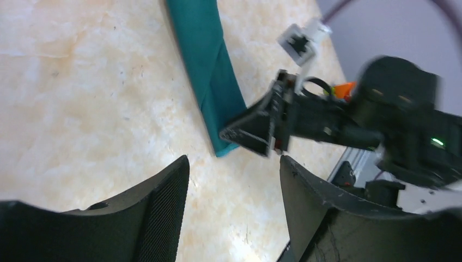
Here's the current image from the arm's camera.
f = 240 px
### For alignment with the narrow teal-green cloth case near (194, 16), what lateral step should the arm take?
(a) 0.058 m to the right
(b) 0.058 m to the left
b

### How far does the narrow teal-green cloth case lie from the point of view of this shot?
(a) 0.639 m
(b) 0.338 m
b

